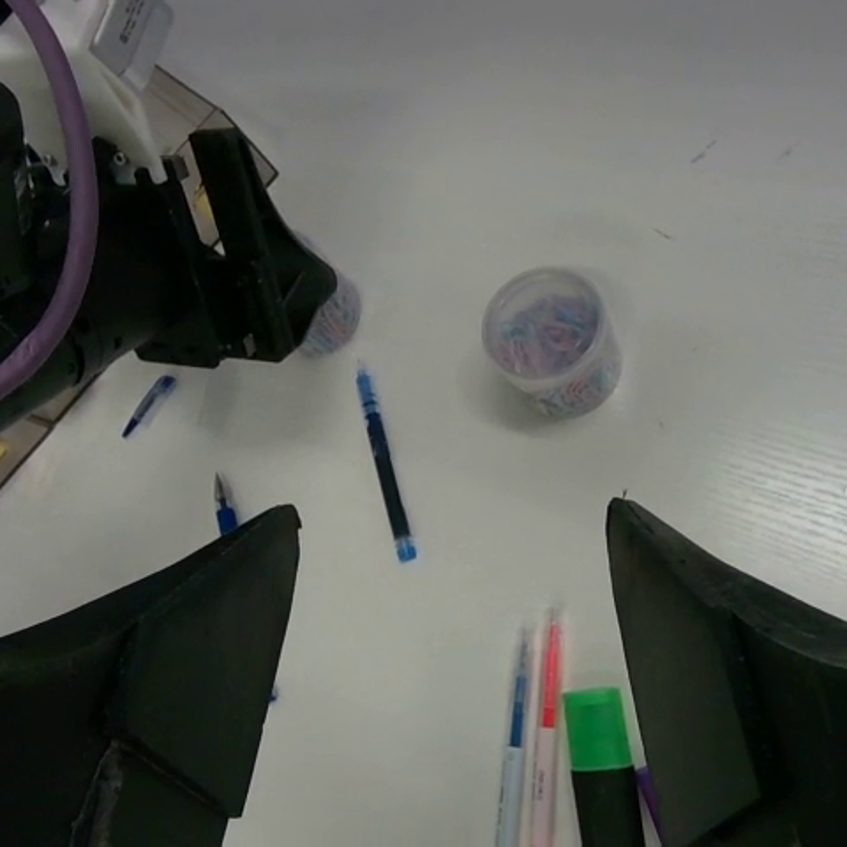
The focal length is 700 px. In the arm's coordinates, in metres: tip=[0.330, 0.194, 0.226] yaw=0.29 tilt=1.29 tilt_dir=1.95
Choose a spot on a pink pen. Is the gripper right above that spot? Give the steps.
Pink pen: pixel (553, 648)
Going straight down, the gripper lands at: (604, 627)
Error right in the picture ≈ -0.025 m
Error up in the picture ≈ -0.009 m
Picture right, in the arm's axes = (cos(yaw), sin(yaw)) = (cos(0.29), sin(0.29)) = (0.958, 0.286)
Picture up, in the arm's axes = (-sin(yaw), cos(yaw)) = (-0.286, 0.958)
Move = error right × picture right + error up × picture up = -0.025 × (0.958, 0.286) + (-0.009) × (-0.286, 0.958) = (-0.021, -0.016) m
New position = tip + move = (0.330, 0.194) + (-0.021, -0.016) = (0.309, 0.178) m
Distance to move = √((-0.021)² + (-0.016)²) = 0.026 m
Lined up (within 0.02 m)? 0.026 ≥ 0.02, so no
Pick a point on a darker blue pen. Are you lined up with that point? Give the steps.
Darker blue pen: pixel (396, 512)
Going straight down, the gripper lands at: (604, 627)
Error right in the picture ≈ -0.104 m
Error up in the picture ≈ 0.063 m
Picture right, in the arm's axes = (cos(yaw), sin(yaw)) = (cos(0.29), sin(0.29)) = (0.958, 0.286)
Picture up, in the arm's axes = (-sin(yaw), cos(yaw)) = (-0.286, 0.958)
Move = error right × picture right + error up × picture up = -0.104 × (0.958, 0.286) + 0.063 × (-0.286, 0.958) = (-0.118, 0.031) m
New position = tip + move = (0.330, 0.194) + (-0.118, 0.031) = (0.212, 0.225) m
Distance to move = √((-0.118)² + 0.031²) = 0.122 m
Lined up (within 0.02 m)? 0.122 ≥ 0.02, so no
